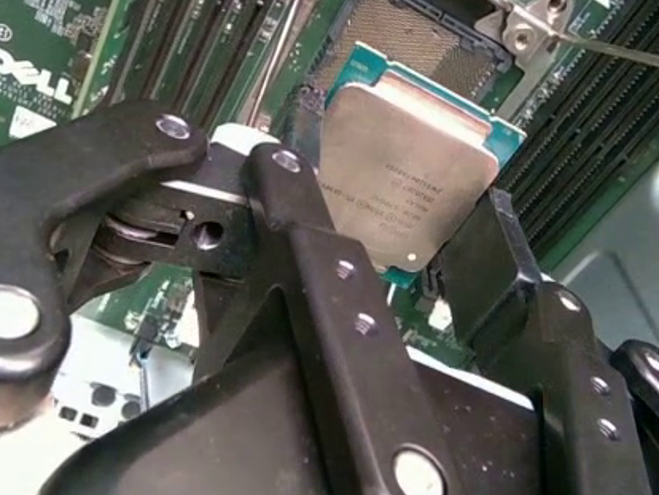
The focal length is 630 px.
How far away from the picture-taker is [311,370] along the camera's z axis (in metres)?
0.07

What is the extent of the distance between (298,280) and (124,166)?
3.0 cm

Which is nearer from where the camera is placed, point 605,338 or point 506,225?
point 506,225

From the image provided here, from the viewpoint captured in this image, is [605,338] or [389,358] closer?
[389,358]

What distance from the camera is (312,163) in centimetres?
11.7

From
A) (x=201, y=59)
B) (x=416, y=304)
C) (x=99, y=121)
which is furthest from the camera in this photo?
(x=416, y=304)

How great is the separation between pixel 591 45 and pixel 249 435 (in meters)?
0.14

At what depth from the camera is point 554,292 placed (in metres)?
0.12

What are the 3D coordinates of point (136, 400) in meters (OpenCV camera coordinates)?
(-0.093, 0.073, 0.311)

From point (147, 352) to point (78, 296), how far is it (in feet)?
0.51

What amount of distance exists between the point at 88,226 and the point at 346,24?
11.7 cm

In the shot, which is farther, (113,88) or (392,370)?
(113,88)

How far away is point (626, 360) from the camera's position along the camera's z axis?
114mm

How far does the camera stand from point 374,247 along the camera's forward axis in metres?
0.16

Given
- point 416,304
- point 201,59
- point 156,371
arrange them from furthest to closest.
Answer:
point 156,371, point 416,304, point 201,59

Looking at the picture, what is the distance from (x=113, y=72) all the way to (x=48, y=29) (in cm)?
2.3

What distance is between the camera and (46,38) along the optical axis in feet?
0.61

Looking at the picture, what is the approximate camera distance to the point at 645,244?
0.658 ft

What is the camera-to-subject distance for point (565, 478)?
0.08 meters

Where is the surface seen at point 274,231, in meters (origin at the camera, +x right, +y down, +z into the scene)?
(-0.008, -0.002, 0.092)

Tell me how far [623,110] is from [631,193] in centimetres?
3.5

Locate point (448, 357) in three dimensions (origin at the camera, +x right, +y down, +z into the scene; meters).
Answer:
(0.050, 0.046, 0.266)

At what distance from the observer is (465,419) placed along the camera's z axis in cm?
8.4
